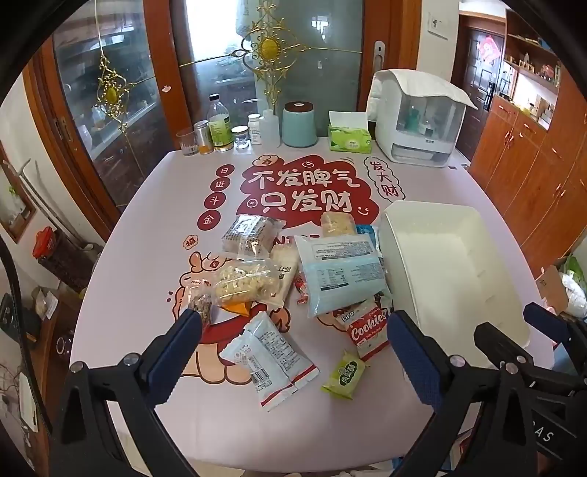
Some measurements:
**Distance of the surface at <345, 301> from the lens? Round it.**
12 inches.

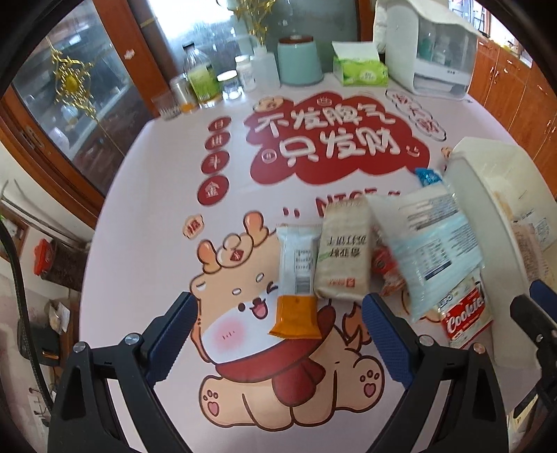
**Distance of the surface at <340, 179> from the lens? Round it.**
11 inches.

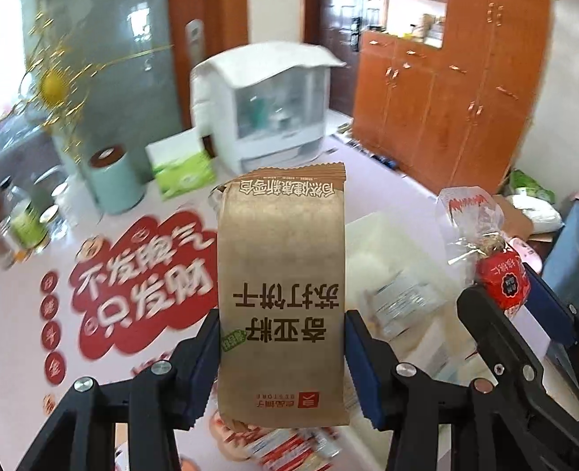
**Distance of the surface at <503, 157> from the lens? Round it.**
50 inches.

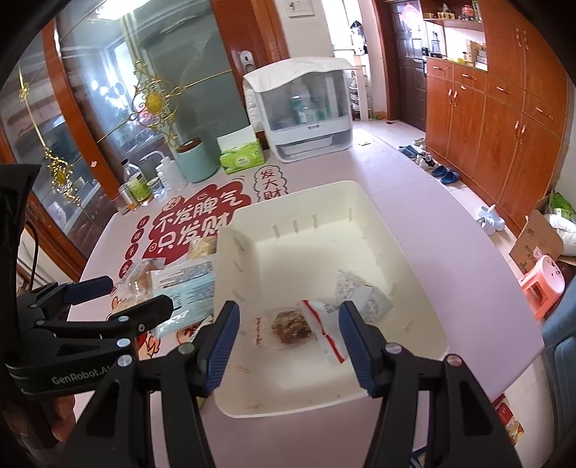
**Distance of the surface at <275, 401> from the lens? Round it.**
9 inches.

